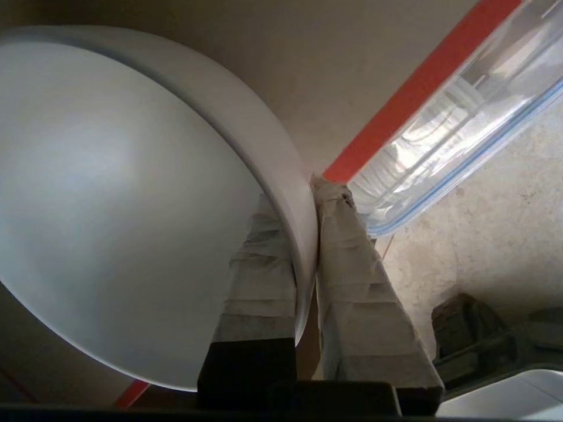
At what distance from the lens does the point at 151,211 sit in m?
0.165

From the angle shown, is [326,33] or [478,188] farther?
[478,188]

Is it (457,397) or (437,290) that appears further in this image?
(437,290)

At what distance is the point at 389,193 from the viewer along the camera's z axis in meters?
0.357

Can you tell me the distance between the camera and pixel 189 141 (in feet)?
0.489

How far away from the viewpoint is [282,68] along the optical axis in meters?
0.147

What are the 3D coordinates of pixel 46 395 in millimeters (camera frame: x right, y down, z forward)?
(-198, 156, 309)

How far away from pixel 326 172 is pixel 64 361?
9.92 inches

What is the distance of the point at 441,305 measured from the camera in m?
0.705

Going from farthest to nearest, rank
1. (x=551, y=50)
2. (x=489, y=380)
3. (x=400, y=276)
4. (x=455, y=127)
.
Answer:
(x=400, y=276) > (x=489, y=380) > (x=455, y=127) > (x=551, y=50)

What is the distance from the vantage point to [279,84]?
0.151 meters

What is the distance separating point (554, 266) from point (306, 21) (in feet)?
2.162

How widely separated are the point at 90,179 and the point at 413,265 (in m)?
0.657

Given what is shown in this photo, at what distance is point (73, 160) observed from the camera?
14.5 centimetres

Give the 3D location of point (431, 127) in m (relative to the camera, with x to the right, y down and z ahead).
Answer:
(0.129, -0.072, 0.327)

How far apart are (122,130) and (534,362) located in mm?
490

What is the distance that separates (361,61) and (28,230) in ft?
0.466

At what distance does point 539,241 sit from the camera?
608 millimetres

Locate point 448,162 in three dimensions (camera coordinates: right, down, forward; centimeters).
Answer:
(14.0, -4.1, 32.2)

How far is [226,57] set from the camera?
0.151 meters

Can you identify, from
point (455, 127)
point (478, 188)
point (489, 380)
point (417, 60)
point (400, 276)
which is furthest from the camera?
point (400, 276)

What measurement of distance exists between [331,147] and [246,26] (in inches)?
2.25

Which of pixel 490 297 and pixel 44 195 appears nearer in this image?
pixel 44 195
